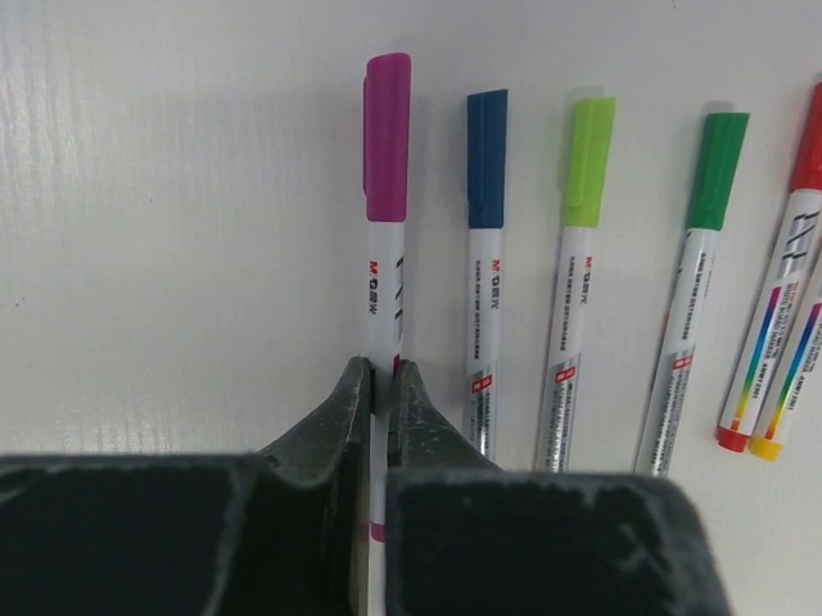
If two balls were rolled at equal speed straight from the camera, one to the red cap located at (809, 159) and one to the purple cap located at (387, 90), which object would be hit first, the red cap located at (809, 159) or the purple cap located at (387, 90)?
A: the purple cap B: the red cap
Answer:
A
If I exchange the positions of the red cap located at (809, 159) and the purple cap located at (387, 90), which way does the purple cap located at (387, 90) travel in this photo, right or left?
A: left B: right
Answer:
B
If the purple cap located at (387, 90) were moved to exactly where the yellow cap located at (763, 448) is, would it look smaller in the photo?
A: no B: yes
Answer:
B
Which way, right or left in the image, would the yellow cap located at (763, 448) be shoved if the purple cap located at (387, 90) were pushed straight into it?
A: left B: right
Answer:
B
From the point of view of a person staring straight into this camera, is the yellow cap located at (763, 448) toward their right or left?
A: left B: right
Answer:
A
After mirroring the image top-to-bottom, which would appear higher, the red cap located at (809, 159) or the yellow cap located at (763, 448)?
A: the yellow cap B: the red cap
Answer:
A
